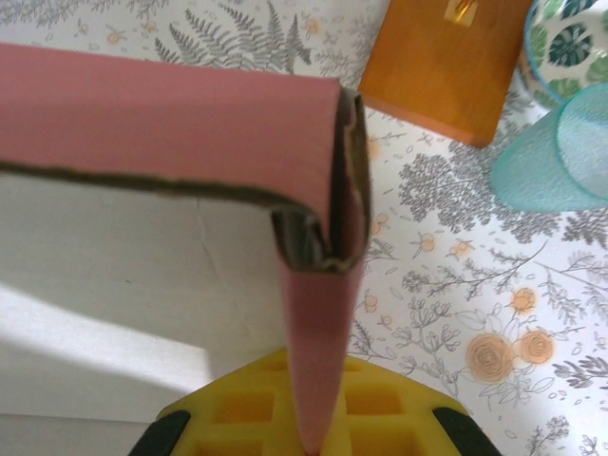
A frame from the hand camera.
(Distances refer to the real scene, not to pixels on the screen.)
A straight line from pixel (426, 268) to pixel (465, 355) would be 7.7 cm long.
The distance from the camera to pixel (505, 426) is 29.5 cm.
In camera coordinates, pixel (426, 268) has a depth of 30.8 cm.
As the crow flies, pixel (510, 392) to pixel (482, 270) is 10.1 cm.
